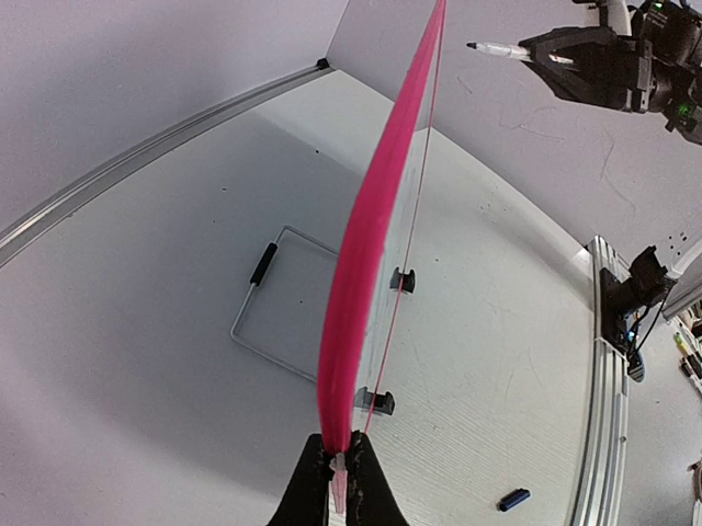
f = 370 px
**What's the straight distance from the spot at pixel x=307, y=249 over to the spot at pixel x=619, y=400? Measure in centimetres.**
55.2cm

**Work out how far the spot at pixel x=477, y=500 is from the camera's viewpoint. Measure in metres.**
0.320m

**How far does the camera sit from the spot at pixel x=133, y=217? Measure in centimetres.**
37.9cm

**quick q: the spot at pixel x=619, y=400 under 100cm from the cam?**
yep

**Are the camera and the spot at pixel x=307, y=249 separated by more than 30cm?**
yep

